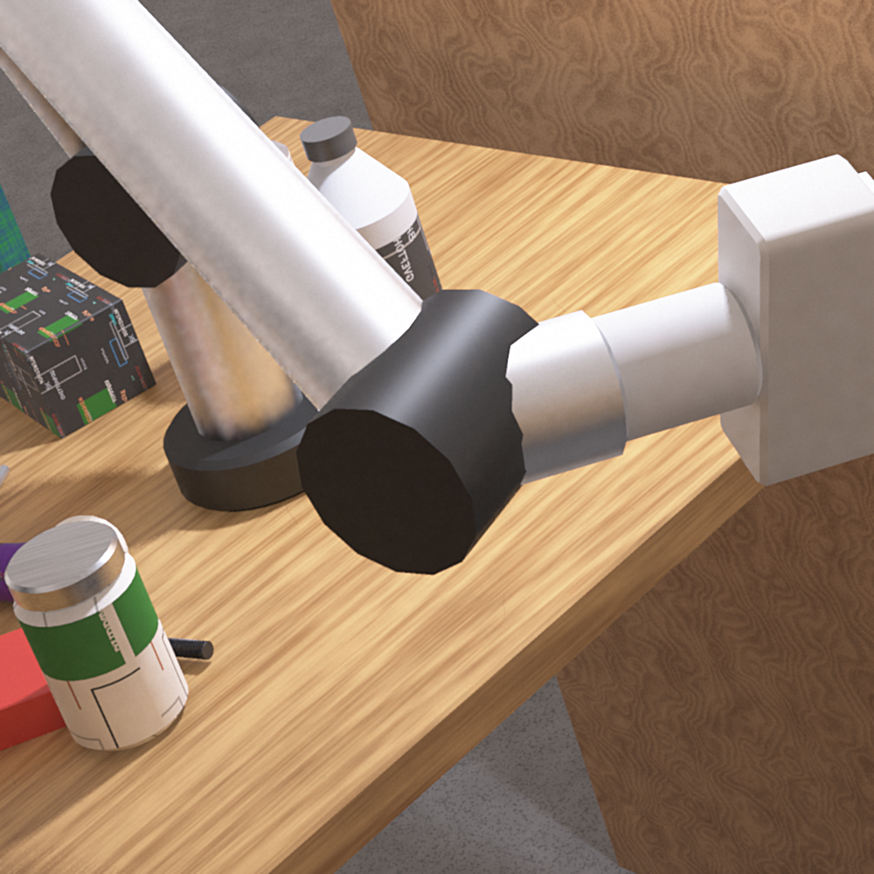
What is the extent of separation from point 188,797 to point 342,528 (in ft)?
0.737

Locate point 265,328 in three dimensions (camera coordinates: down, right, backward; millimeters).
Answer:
(-46, -72, -1036)

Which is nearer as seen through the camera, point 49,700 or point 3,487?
point 49,700

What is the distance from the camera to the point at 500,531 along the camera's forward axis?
50.33 inches

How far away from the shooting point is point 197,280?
4.324 ft

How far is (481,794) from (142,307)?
3.223ft

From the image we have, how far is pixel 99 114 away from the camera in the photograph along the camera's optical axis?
111.2cm

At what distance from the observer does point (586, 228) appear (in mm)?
1546

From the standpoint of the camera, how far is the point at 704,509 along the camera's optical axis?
126.4 cm

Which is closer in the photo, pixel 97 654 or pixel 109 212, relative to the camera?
pixel 97 654

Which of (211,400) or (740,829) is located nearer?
(211,400)

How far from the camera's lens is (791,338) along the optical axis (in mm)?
1004

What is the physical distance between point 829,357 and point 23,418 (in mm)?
680

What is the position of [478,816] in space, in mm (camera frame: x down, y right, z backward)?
(378, 41, -2450)

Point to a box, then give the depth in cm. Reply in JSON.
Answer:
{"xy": [65, 347], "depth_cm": 149.2}

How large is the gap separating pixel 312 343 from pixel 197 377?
34.9 cm

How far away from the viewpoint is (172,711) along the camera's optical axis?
120.9 centimetres

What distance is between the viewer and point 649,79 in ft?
5.510
